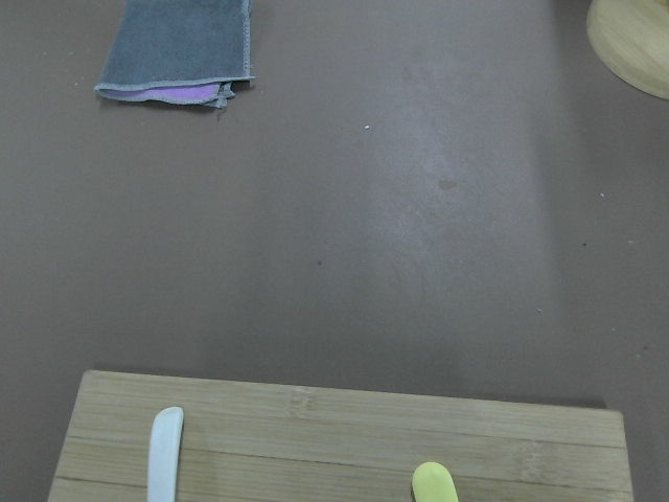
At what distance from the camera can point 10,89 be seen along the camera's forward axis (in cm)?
43.7

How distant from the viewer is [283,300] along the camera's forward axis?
13.28 inches

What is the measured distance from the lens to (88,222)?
37.5cm

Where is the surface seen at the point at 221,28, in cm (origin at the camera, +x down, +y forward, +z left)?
(-19.7, 43.2, 10.3)

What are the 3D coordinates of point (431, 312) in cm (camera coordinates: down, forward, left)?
(4.2, 32.6, -6.4)

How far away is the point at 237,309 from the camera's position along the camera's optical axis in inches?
13.28

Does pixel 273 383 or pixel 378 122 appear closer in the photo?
pixel 273 383

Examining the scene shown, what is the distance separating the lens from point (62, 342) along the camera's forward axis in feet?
1.108

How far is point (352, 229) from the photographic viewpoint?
355mm

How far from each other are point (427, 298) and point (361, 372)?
67 millimetres

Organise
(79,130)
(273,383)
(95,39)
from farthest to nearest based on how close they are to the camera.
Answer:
(95,39) → (79,130) → (273,383)

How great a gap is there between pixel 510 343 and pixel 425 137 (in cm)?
17.0

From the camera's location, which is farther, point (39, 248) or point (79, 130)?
point (79, 130)

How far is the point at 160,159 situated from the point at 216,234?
0.088m

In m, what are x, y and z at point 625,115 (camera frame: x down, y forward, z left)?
(-0.104, 0.376, -0.226)

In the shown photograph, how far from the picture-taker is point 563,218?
346 millimetres

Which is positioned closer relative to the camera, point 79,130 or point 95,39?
point 79,130

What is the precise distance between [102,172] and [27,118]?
10.0cm

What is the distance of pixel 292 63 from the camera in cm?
42.3

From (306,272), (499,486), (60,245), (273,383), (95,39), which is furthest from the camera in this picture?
(95,39)

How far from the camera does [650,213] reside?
0.342 m

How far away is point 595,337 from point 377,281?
14.4cm

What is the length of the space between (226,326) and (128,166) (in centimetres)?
16.4
